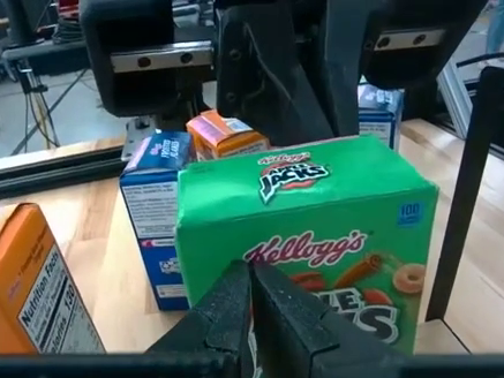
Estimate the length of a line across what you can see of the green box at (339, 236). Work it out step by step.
Actual size ≈ 7.3 cm
Opposite edges: (178, 211), (428, 250)
Apparent size = √((428 − 178)² + (250 − 211)²) = 253 px
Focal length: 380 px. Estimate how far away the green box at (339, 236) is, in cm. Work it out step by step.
Depth = focal length × actual size ÷ apparent size = 380 × 7.3 ÷ 253 = 11.0 cm
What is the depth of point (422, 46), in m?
0.201
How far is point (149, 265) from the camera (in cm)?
27.3
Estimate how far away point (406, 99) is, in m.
0.546
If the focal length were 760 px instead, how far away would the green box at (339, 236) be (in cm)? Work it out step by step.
Depth = focal length × actual size ÷ apparent size = 760 × 7.3 ÷ 253 = 21.9 cm
